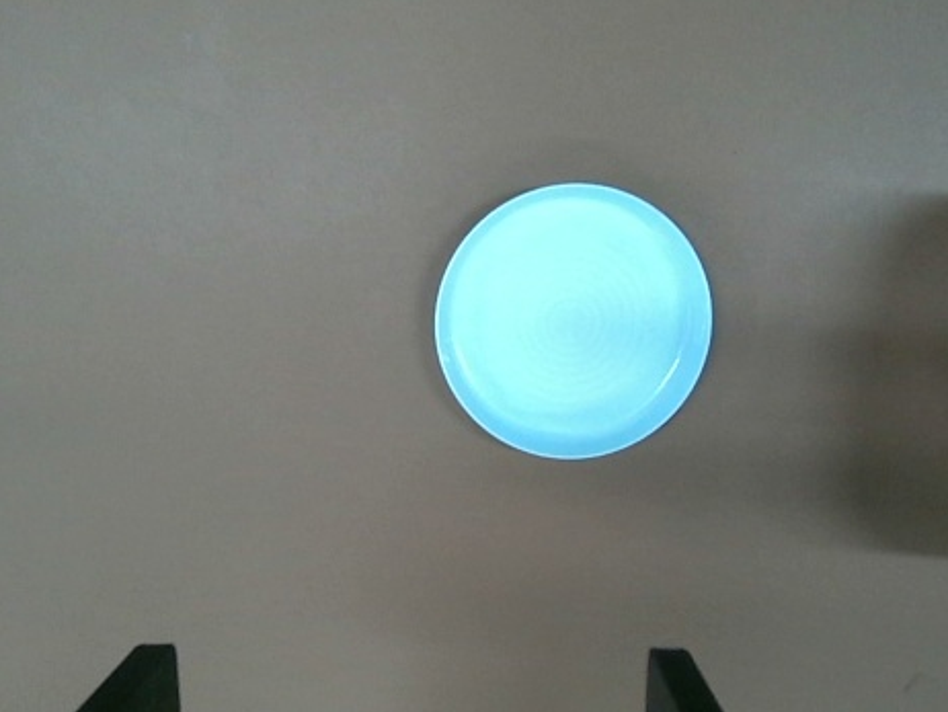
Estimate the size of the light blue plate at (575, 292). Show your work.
Real size: about 18.5 cm
Edges: (436, 322), (711, 322)
Size in pixels = 711 - 436 = 275 px
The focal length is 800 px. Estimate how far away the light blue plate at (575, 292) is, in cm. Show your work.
Distance = focal length * real size / size in pixels = 800 * 18.5 / 275 = 53.8 cm
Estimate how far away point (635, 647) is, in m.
0.600
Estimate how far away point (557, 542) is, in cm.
58.4
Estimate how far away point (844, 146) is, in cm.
52.6
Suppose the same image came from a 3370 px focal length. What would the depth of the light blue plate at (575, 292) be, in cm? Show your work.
Distance = focal length * real size / size in pixels = 3370 * 18.5 / 275 = 226.7 cm
